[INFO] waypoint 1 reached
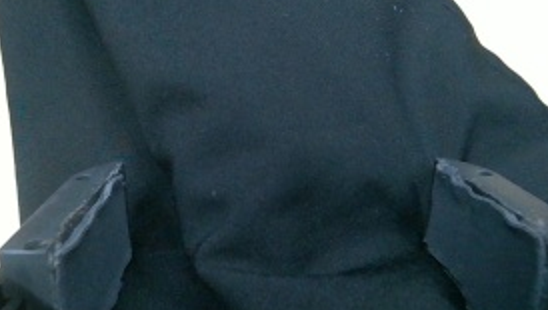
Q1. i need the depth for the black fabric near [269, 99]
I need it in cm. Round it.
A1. 12

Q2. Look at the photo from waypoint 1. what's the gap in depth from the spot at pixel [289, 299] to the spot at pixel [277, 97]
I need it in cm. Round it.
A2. 3

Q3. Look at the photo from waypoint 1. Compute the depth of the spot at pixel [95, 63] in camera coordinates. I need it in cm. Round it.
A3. 14

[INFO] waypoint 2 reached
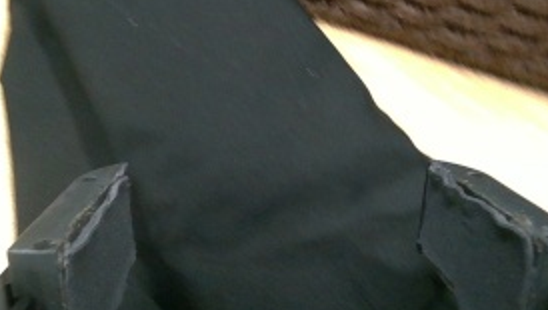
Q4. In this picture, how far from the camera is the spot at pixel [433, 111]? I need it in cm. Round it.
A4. 22

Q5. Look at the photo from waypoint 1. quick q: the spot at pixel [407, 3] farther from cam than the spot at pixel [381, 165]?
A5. yep

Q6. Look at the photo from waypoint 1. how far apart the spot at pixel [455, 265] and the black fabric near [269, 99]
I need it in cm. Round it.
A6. 6

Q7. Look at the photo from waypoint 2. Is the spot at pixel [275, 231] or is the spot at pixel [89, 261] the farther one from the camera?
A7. spot at pixel [275, 231]

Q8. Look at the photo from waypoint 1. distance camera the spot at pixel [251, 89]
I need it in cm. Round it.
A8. 13

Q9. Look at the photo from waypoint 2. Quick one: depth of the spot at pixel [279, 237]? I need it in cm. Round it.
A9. 16

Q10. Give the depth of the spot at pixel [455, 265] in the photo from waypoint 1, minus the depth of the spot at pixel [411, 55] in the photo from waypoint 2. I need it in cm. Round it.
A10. -15

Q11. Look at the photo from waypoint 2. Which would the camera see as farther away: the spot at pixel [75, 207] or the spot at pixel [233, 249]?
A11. spot at pixel [233, 249]

